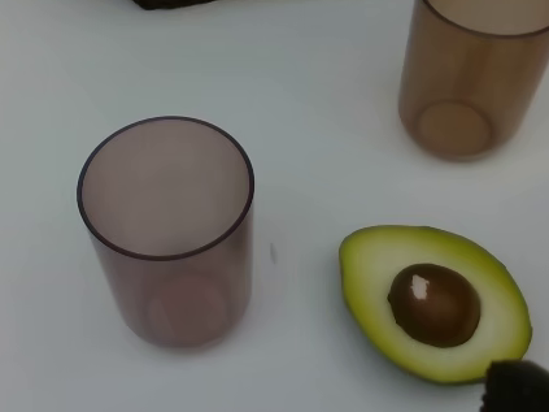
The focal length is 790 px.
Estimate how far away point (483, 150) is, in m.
0.427
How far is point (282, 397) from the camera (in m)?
0.367
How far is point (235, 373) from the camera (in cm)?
37.6
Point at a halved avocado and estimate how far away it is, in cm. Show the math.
Pixel: (434, 303)
Edges: (348, 304), (526, 304)
Size in pixels = 526 - 348 = 178 px
Physical size ≈ 7.6 cm
Distance from the camera = focal length * physical size / size in pixels = 790 * 7.6 / 178 = 33.7 cm
